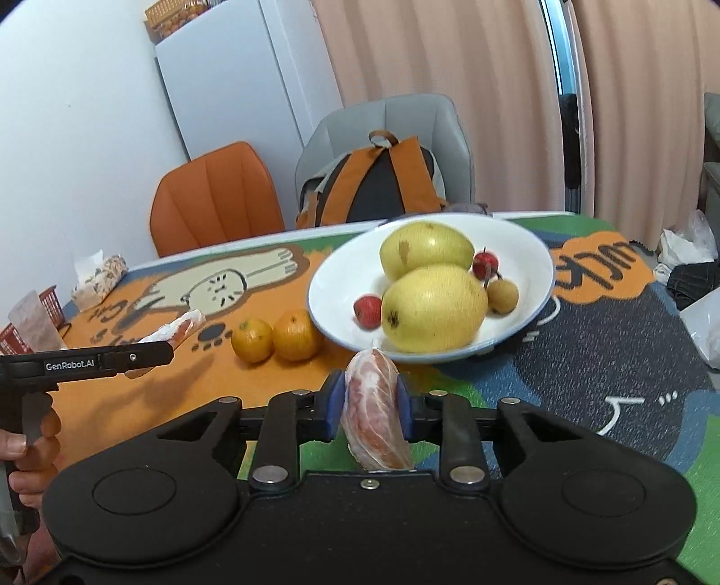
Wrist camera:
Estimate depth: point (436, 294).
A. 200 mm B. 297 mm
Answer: A. 200 mm
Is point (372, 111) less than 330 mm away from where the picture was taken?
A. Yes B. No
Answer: B. No
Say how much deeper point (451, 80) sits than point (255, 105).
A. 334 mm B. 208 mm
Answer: B. 208 mm
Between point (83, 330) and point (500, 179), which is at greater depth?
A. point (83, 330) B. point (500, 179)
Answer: B. point (500, 179)
